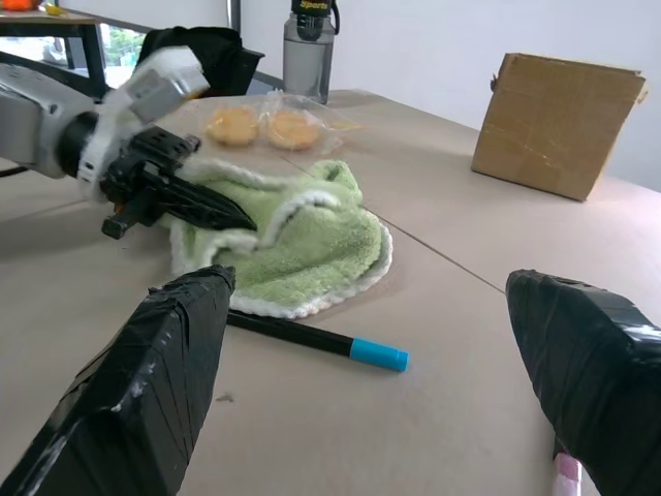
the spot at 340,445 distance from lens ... 18.5 centimetres
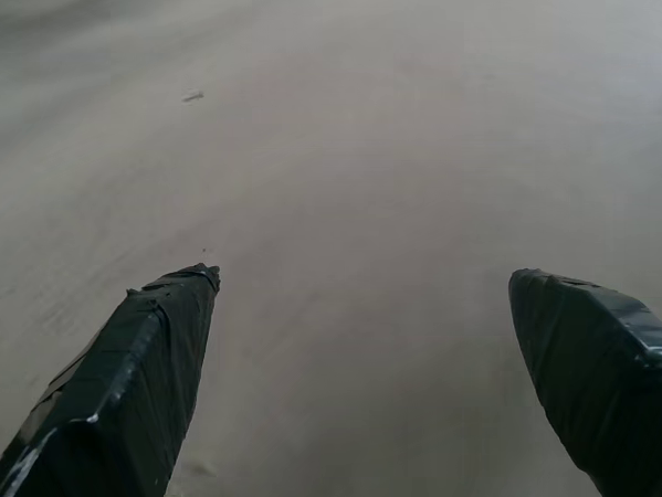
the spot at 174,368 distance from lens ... 7.2 centimetres
